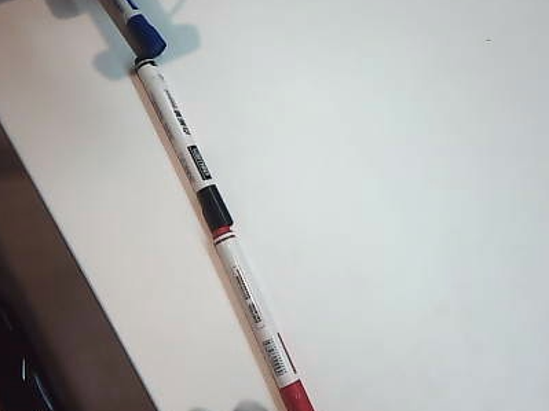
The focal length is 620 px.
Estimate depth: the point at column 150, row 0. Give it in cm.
49.4 cm
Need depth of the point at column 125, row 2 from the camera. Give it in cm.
47.3 cm
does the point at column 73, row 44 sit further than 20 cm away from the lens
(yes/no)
yes
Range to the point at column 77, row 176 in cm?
43.7 cm
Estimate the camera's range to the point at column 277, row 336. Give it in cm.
42.2 cm
